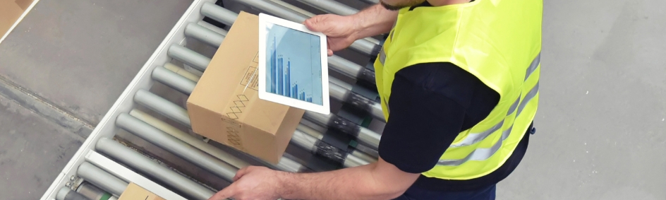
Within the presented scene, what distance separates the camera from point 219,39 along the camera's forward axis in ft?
9.53

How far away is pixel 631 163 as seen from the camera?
3.48 m

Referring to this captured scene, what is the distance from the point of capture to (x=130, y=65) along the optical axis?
360 cm

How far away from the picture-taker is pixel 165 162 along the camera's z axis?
297 centimetres

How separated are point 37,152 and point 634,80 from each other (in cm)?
259

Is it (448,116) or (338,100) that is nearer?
(448,116)

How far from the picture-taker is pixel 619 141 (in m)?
3.54

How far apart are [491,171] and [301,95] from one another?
560 millimetres

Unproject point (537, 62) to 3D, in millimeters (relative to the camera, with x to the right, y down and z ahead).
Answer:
(521, -97, 2166)

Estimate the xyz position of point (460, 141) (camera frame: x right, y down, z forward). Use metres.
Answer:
(0.31, 0.10, 2.04)

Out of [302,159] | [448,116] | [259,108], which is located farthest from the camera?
[302,159]

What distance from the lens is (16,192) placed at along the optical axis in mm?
3217

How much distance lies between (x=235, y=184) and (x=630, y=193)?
1850 millimetres

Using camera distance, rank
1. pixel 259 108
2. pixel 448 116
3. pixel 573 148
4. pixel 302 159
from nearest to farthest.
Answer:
pixel 448 116 → pixel 259 108 → pixel 302 159 → pixel 573 148

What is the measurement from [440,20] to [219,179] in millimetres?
1599

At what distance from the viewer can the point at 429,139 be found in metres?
1.83

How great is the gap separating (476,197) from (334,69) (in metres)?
0.85

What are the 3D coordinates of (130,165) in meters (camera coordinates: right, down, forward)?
(-0.69, 0.22, 2.73)

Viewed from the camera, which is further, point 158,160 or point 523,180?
point 523,180

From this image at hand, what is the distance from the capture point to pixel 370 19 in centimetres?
254

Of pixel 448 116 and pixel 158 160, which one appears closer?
pixel 448 116

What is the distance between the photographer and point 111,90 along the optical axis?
3.52 m

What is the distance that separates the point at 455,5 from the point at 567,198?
68.9 inches
